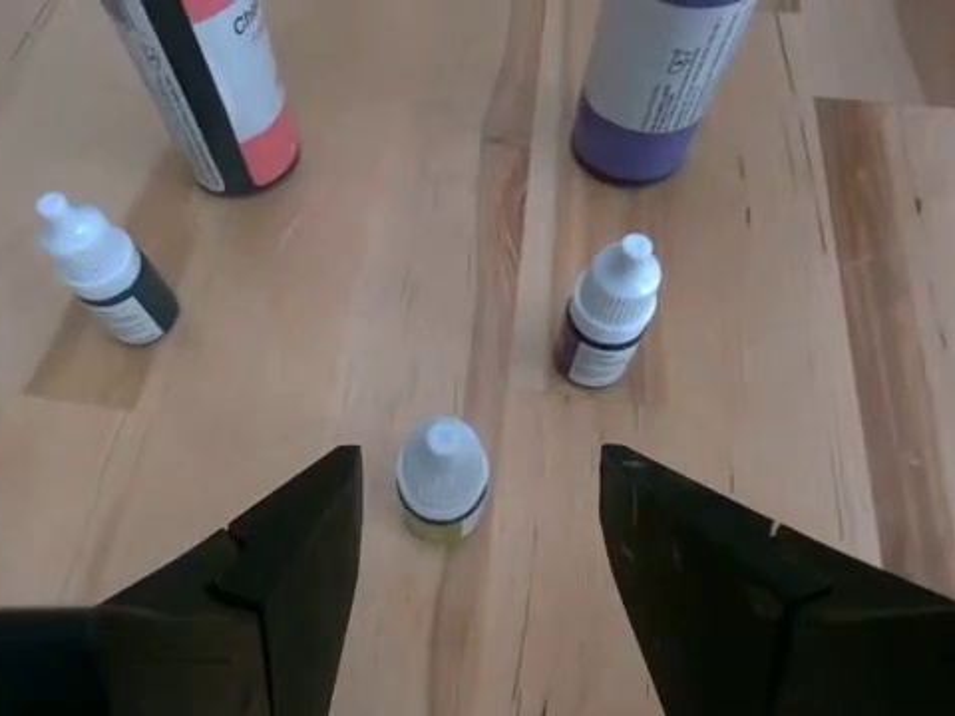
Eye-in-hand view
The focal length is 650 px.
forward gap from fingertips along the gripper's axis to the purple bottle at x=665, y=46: 6.9 cm
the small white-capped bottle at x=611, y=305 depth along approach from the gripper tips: 3.3 cm
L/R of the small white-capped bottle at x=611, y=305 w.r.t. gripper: Right
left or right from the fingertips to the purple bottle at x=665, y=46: Right
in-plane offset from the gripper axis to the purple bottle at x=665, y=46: Right: 4.4 cm, up: 7.1 cm
